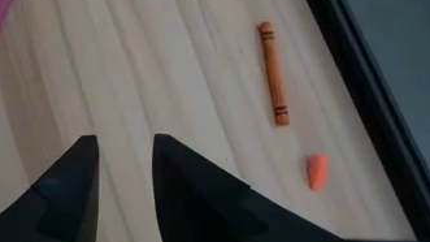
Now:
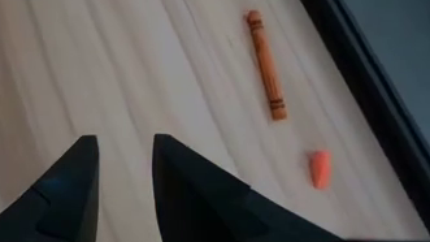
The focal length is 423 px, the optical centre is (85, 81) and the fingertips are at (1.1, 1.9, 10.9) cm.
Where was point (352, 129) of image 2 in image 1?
[351, 136]
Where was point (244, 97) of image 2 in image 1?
[251, 103]
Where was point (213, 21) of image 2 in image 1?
[227, 31]
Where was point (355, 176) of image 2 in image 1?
[349, 179]
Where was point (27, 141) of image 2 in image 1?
[54, 136]
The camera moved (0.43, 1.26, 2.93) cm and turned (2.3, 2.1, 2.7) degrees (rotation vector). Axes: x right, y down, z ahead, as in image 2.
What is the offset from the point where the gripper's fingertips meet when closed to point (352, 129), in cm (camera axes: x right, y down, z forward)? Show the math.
Same point in image 1: (351, 136)
Lens distortion: small
With the camera's turn undone = (351, 136) rotated by (-2.3, -2.1, -2.7) degrees = (334, 140)
Parallax in x = 334 − 352 = -18 px
Pixels from centre = 334 − 85 = 249 px
Depth = (focal length × move right − pixels from centre × move ahead) ÷ parallax = (423 × 0.43 − 249 × 2.93) ÷ (-18) = (181.89 − 729.57) ÷ (-18) = -547.68 ÷ (-18) = 30.4 cm
Right of the camera ≈ 19.4 cm
Down from the camera ≈ 3.5 cm
From the fingertips = (right, down, depth) − fingertips = (19.4, 3.5, 30.4) − (1.1, 1.9, 10.9) = (18.3, 1.6, 19.5) cm
If I closed now, would that point be between the fingertips? no
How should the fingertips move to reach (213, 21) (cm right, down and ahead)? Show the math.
Same point in image 1: (227, 31)
Lens distortion: small
With the camera's turn undone = (227, 31) rotated by (-2.3, -2.1, -2.7) degrees = (207, 42)
Parallax in y = 42 − 21 = 21 px
Pixels from centre = 42 − 81 = -39 px
Depth = (focal length × move down − pixels from centre × move ahead) ÷ parallax = (423 × 1.26 − (-39) × 2.93) ÷ 21 = (532.98 − (-114.27)) ÷ 21 = 647.25 ÷ 21 = 30.8 cm
Right of the camera = (x − centre x) × depth ÷ focal length = (213 − 85) × 30.8 ÷ 423 = 9.3 cm
Down from the camera = (y − centre y) × depth ÷ focal length = (21 − 81) × 30.8 ÷ 423 = -4.4 cm
From the fingertips = (right, down, depth) − fingertips = (9.3, -4.4, 30.8) − (1.1, 1.9, 10.9) = (8.2, -6.3, 19.9) cm
If I closed now, would that point be between the fingertips? no
